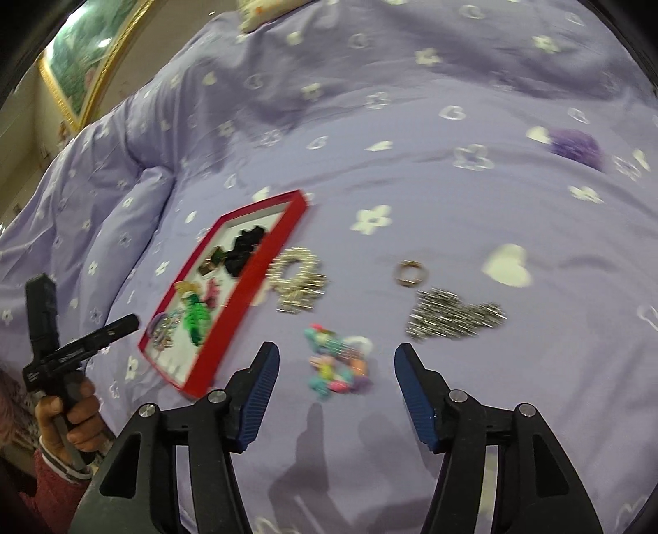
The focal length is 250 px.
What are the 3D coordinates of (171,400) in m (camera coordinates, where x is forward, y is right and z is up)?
(0.204, -0.171, -0.125)

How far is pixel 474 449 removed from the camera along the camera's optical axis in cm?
5.1

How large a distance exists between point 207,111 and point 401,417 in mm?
712

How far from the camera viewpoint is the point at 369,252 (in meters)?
0.232

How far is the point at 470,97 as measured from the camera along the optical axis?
0.289 m

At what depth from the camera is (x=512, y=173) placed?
0.201 meters

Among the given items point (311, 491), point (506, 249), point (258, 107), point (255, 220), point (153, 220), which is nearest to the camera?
point (311, 491)

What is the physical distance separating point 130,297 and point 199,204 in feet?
0.991

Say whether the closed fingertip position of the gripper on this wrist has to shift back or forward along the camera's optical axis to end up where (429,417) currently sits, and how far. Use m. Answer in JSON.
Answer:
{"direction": "back", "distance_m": 0.059}

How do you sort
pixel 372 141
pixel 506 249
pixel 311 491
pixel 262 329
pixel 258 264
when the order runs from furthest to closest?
1. pixel 372 141
2. pixel 258 264
3. pixel 262 329
4. pixel 506 249
5. pixel 311 491

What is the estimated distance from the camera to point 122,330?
18.2 cm

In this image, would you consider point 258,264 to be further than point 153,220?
No

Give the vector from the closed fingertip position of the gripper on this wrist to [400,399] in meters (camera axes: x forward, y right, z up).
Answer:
(0.007, 0.039, -0.034)

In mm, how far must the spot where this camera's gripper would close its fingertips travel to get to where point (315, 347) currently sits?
66

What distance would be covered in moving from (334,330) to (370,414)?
76 millimetres

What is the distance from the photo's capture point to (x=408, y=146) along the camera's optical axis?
0.299 m

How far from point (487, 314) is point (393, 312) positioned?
0.231 ft

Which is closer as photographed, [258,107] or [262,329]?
[262,329]

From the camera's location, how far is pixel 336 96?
0.406m

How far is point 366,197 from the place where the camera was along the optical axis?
282mm

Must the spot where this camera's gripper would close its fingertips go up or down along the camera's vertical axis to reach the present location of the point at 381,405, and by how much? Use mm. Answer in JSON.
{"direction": "down", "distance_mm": 38}

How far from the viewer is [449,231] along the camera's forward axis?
203 mm

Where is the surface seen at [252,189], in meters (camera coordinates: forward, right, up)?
(0.468, -0.165, 0.187)

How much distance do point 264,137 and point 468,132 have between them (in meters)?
0.421

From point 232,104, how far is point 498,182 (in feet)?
1.882

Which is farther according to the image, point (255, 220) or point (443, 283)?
point (255, 220)

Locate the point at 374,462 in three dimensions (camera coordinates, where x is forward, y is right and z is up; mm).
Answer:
(113, 22, -100)
